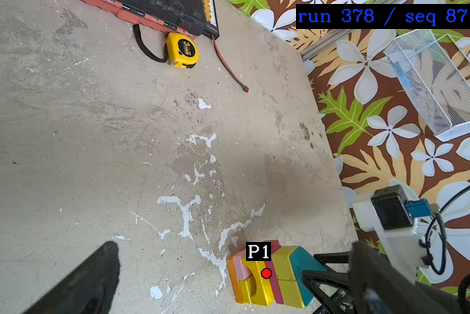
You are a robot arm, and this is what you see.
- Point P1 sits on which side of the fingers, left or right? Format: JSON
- {"value": "right"}
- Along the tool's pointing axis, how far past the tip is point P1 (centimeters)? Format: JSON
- {"value_cm": 14}
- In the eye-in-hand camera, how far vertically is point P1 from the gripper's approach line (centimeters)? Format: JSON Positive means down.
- {"down_cm": 23}
